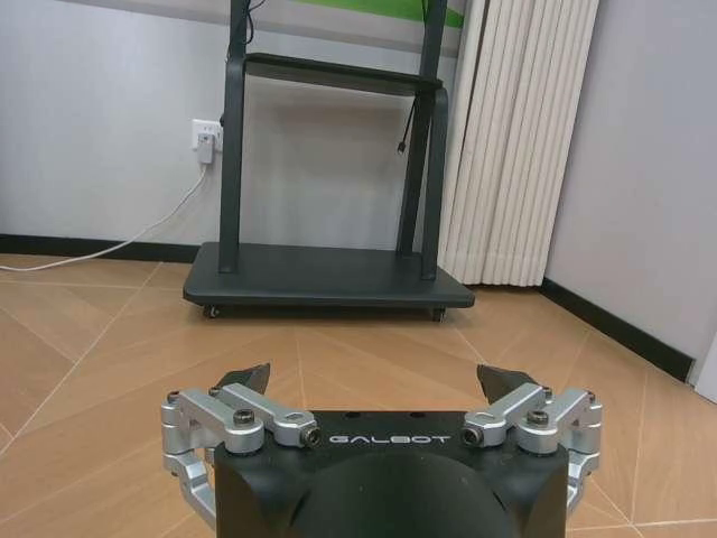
the depth at the point at <606, 90>? A rough figure will do.
Answer:
1.2 m
How far away does the point at <143, 114> sit from the point where this was shot? A rough figure will do.
Answer:
1.2 m
What's the depth to the point at <638, 148>? A rough figure will do.
Answer:
1.1 m
What depth does the camera see the point at <452, 177> at? A rough figure will do.
Answer:
1.3 m
Find the real distance, not the image one, between the point at <655, 385> and the point at <67, 166>. A rough figure will do.
Answer:
1.6 m
Say the depth of the point at <67, 166>. A rough figure will do.
Answer:
1.2 m
What is the distance between the camera and the point at <325, 147>? A rough figure will do.
Answer:
1.3 m
So how far away from us is the point at <655, 385> in this picture? A rough figure will do.
Answer:
0.9 m
